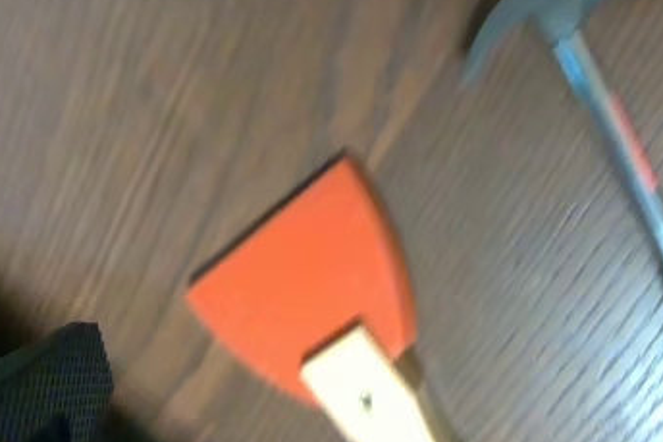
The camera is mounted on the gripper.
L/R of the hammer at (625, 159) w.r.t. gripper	Right
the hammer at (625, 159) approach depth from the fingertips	113 millimetres
